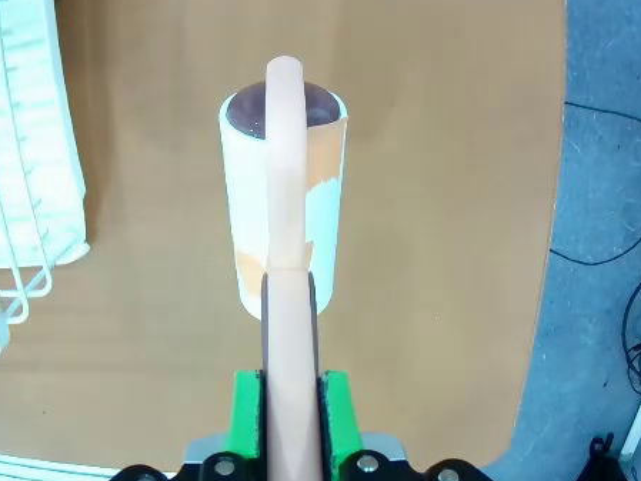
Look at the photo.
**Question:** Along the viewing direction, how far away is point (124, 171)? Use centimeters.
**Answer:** about 37.3 cm

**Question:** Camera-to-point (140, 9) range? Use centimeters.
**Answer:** about 33.1 cm

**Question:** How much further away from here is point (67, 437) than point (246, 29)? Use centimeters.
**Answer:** about 13.2 cm

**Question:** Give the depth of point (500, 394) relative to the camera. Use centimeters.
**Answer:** about 44.2 cm

